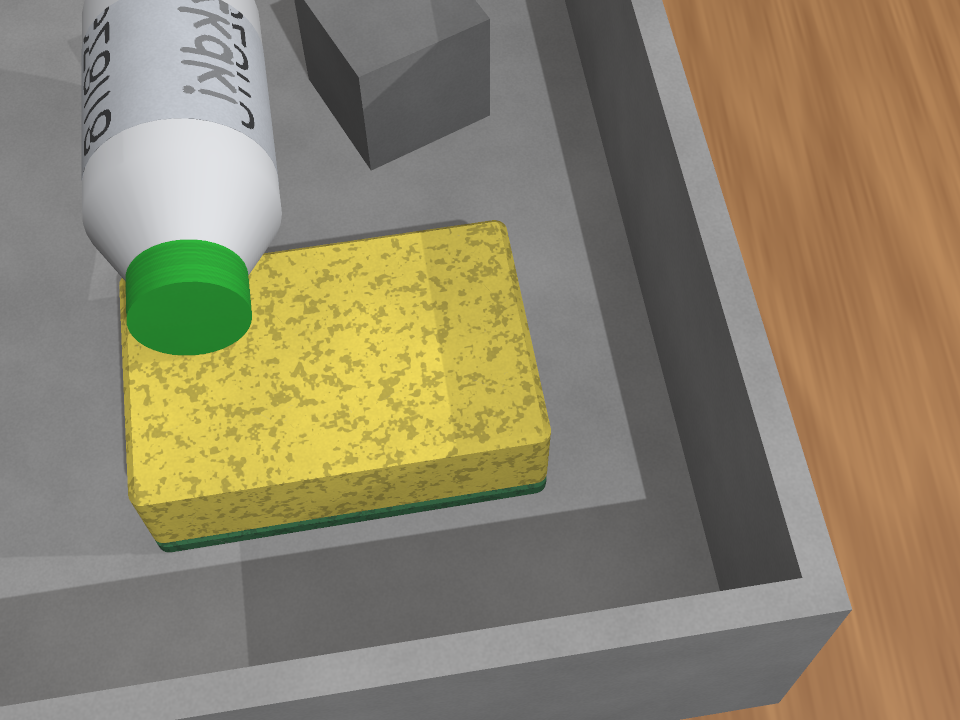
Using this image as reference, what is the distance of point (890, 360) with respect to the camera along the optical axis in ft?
1.216

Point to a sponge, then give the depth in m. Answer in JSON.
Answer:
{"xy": [343, 394], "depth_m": 0.324}

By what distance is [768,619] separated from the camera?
0.843 ft

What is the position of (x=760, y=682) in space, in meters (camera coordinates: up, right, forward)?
(-0.075, 0.065, 0.300)

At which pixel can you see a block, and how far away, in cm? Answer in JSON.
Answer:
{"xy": [397, 69], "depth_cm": 37.0}

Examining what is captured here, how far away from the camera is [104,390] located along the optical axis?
1.195ft

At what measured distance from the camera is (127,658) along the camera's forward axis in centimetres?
32.7

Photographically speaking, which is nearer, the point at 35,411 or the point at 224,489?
the point at 224,489

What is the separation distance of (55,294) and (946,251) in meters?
0.267

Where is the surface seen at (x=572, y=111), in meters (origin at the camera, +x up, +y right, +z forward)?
(0.080, 0.030, 0.412)

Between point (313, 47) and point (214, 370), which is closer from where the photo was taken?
point (214, 370)

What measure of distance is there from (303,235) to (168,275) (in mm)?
91

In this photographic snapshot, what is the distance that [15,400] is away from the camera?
14.29 inches

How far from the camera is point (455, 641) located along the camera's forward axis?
0.255m

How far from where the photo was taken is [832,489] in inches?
13.83

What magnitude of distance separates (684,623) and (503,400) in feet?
0.282

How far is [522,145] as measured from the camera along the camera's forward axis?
40.5cm

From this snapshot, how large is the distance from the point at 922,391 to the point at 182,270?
0.208 metres

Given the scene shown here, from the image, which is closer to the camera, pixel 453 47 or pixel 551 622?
pixel 551 622
